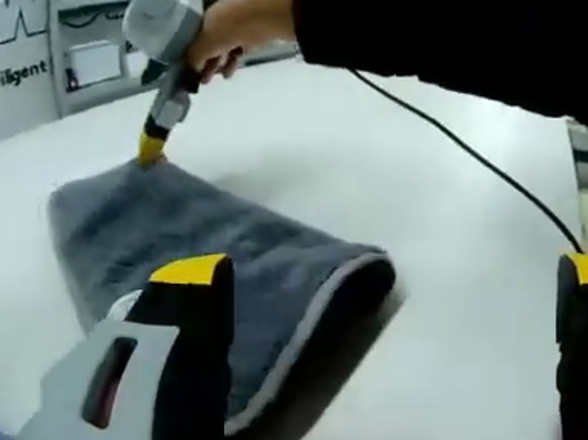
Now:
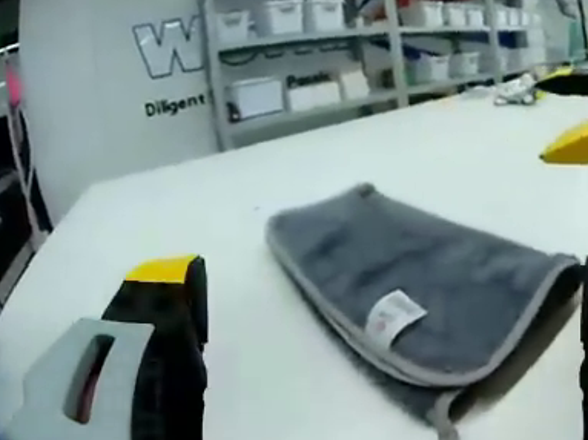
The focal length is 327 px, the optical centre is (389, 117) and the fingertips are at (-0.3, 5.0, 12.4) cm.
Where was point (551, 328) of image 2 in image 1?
[357, 345]
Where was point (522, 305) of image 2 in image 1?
[294, 320]
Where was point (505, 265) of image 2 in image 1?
[280, 258]
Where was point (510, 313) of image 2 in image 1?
[278, 331]
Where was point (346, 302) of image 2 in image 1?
[96, 297]
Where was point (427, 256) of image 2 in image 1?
[191, 243]
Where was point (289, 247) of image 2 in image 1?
[58, 228]
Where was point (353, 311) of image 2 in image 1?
[100, 310]
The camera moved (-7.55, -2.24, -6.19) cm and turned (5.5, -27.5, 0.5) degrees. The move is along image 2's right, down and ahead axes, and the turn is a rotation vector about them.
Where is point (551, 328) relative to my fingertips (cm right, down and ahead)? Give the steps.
In image 1: (357, 345)
Lens distortion: too large to triangulate
Depth ≈ 19.0 cm
Right of the camera ≈ 12.6 cm
Down from the camera ≈ 16.4 cm
Offset = (right, down, depth) − fingertips = (12.6, 16.4, 19.0) − (-0.3, 5.0, 12.4) = (12.9, 11.4, 6.6) cm
Is that point where the fingertips would close? no
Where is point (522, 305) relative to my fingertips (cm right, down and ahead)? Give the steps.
In image 1: (294, 320)
Lens distortion: too large to triangulate
Depth ≈ 18.5 cm
Right of the camera ≈ 9.2 cm
Down from the camera ≈ 13.1 cm
Offset = (right, down, depth) − fingertips = (9.2, 13.1, 18.5) − (-0.3, 5.0, 12.4) = (9.5, 8.1, 6.1) cm
Is that point where the fingertips would close? no
